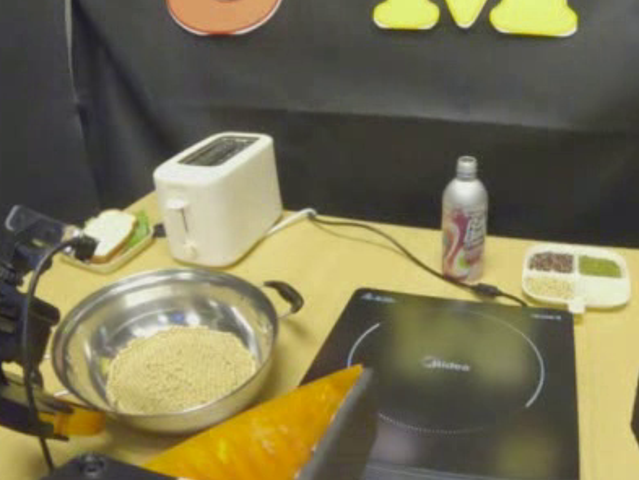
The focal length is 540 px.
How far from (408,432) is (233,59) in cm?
84.7

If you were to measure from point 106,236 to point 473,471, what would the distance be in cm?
70.5

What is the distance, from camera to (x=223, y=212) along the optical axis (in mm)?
781

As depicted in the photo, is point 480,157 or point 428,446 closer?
point 428,446

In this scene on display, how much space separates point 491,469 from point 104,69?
119.0 cm

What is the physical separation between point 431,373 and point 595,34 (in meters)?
0.655

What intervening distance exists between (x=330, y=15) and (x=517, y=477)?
86.5cm

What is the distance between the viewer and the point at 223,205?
2.550 feet

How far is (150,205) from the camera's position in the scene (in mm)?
1024

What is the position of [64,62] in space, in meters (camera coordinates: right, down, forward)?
(-0.662, -0.431, 1.091)

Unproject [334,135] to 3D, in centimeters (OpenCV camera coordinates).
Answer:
(2.4, -22.1, 98.1)

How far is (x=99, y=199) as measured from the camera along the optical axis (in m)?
1.304

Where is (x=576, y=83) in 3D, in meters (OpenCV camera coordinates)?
(0.411, -0.291, 0.746)

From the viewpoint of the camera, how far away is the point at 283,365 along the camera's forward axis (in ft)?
2.000

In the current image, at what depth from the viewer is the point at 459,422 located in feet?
1.426

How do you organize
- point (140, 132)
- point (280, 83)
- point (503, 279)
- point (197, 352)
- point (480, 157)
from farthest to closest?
point (140, 132) > point (280, 83) > point (480, 157) > point (503, 279) > point (197, 352)

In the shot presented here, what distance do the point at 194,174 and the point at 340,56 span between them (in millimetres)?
378

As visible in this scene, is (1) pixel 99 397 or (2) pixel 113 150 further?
(2) pixel 113 150

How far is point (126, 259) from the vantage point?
2.725 feet

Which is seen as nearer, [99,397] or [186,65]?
[99,397]

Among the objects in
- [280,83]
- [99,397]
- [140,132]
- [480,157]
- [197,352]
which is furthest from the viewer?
[140,132]

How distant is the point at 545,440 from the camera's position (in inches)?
15.54

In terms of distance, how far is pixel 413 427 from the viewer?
0.440 metres
